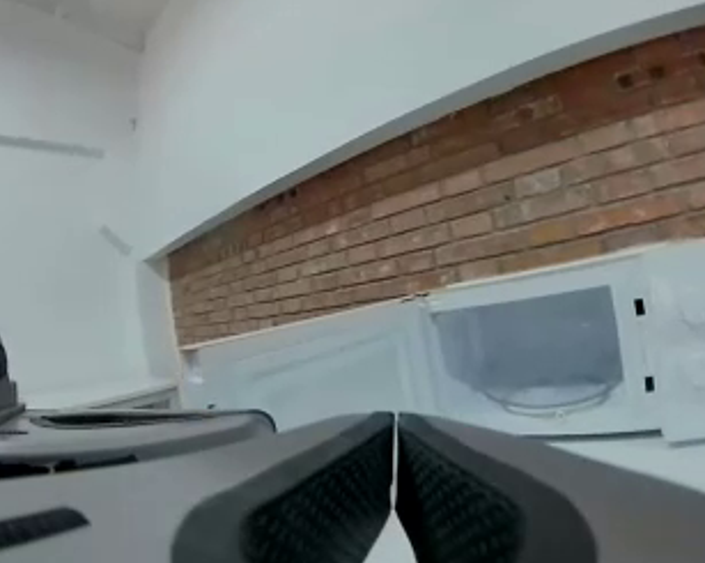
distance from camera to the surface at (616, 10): 46.2 cm.
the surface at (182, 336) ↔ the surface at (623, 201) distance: 221.0 cm.
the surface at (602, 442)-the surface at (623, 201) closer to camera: The surface at (602, 442).
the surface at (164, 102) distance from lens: 176.4 cm.
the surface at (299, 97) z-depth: 104.1 cm.
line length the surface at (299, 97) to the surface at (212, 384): 99.9 cm.
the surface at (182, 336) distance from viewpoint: 203.5 cm.
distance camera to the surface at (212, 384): 32.2 cm.
